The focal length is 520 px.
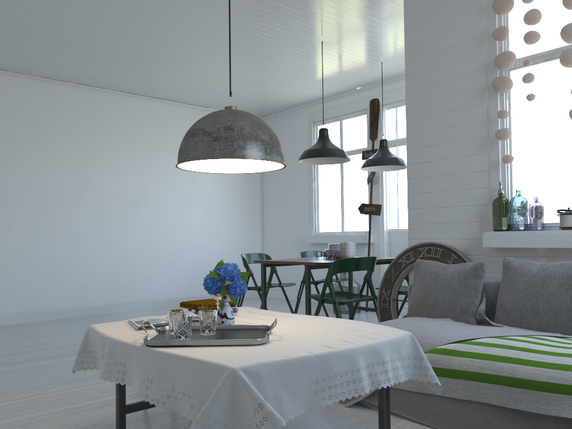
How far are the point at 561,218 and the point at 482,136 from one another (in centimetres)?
102

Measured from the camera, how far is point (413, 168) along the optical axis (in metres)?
5.07

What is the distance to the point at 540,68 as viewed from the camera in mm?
4245

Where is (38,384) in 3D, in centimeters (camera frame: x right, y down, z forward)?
(-206, 142, 429)

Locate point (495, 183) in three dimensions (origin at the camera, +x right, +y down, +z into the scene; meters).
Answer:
(1.79, -0.26, 4.42)

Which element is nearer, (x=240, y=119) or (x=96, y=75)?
(x=240, y=119)

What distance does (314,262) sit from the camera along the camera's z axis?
5647 millimetres

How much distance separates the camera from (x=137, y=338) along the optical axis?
2552mm

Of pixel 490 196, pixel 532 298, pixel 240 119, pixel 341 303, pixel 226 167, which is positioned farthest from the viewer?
pixel 341 303

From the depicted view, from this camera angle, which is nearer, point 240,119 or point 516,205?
point 240,119

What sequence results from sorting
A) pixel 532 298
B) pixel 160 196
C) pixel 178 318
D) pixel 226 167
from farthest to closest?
pixel 160 196 → pixel 532 298 → pixel 226 167 → pixel 178 318

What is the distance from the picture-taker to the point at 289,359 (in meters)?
2.08

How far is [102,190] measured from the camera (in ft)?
27.7

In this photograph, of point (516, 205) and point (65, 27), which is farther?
point (516, 205)

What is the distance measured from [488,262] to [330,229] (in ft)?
15.9

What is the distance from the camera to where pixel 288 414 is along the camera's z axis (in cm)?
205

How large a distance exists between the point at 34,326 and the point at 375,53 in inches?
238

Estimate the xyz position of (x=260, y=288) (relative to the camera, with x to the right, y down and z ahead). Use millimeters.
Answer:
(-317, 940, 6515)

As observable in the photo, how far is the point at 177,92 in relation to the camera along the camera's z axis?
8780 mm

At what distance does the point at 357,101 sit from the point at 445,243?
4513 mm

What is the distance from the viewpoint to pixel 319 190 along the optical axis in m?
9.45

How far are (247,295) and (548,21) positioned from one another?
24.3ft

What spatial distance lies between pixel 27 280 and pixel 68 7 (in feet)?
13.4
